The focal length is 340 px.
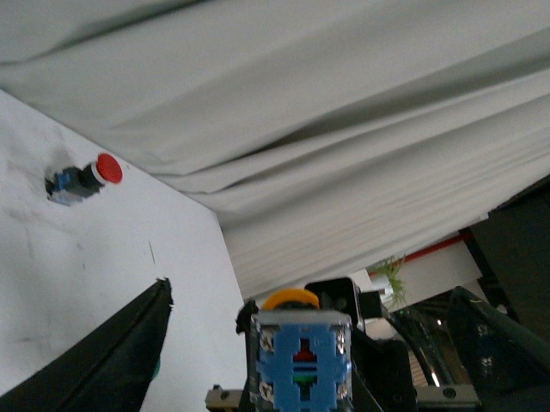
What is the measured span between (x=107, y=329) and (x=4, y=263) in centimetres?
30.9

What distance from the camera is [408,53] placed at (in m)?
0.49

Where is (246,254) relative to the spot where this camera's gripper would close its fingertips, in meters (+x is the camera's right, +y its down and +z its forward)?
(-0.097, 0.110, 0.936)

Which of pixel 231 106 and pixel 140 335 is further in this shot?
pixel 231 106

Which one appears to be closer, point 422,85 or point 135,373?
point 135,373

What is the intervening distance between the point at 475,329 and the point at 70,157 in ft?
1.62

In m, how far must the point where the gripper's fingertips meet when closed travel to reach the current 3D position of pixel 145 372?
0.05

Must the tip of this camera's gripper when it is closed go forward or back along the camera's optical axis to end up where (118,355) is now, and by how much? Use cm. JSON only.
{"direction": "back", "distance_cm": 3.0}

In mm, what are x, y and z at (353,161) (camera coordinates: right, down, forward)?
(179, -113, 784)

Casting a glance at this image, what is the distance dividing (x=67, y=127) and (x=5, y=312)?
271mm

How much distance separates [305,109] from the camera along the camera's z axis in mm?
557

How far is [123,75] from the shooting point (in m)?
0.38

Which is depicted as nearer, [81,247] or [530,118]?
[81,247]

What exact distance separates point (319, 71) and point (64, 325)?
17.23 inches

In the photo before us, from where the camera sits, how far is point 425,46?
48.9 cm

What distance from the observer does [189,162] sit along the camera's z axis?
0.62 m

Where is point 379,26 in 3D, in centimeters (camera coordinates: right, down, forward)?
(13.1, -23.4, 43.0)

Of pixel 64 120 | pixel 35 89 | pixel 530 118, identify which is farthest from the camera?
pixel 530 118

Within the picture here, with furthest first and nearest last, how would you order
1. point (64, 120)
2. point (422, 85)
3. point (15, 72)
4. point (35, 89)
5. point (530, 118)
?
point (530, 118) → point (422, 85) → point (64, 120) → point (35, 89) → point (15, 72)

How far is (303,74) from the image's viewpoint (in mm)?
478

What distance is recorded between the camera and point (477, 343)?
0.281 feet

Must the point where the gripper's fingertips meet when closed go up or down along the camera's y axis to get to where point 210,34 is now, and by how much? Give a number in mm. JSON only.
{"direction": "up", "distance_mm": 205}

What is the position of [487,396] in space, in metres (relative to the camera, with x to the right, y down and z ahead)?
(0.052, 0.046, 0.083)

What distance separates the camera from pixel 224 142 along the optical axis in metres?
0.59

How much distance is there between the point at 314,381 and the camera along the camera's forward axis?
3.81 inches

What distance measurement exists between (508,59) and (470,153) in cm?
28.3

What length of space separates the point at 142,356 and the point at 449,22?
54.6cm
